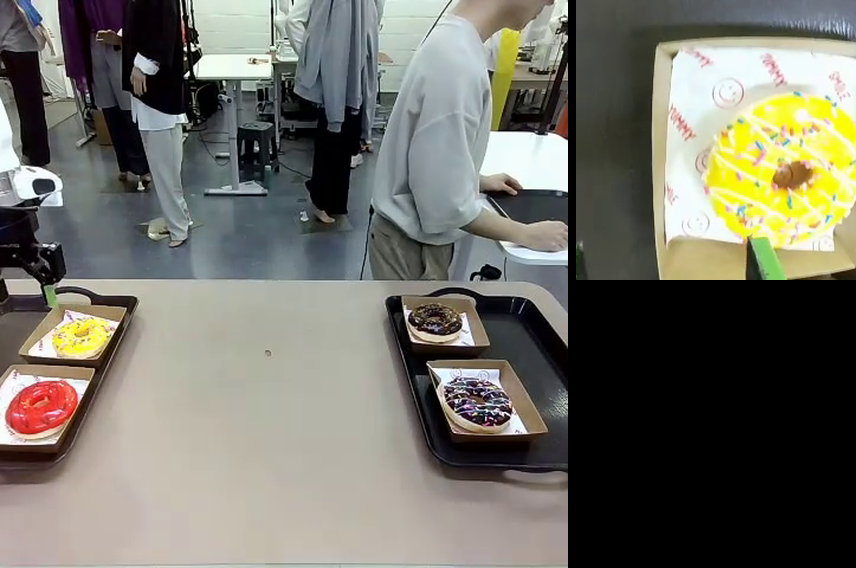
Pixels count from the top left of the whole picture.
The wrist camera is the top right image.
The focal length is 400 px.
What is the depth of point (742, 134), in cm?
21.6
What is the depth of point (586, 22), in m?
0.217
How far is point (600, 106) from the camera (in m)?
0.235
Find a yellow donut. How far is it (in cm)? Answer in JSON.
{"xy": [787, 169], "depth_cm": 21.8}
